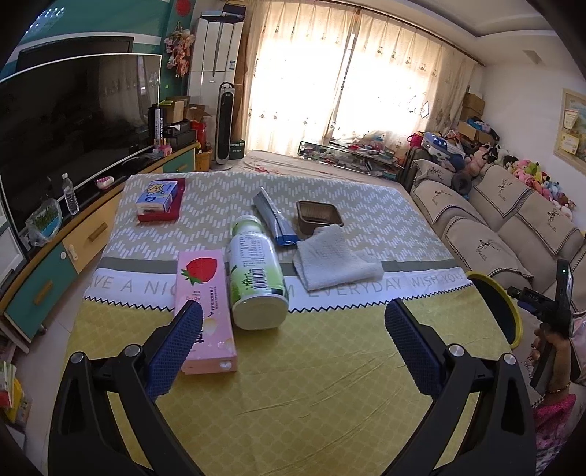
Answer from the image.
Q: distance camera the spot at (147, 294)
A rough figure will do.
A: 0.2 meters
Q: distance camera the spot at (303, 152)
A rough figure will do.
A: 2.5 meters
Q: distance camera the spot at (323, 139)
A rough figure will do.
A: 2.6 meters
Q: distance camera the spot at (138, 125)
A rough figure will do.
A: 1.3 meters
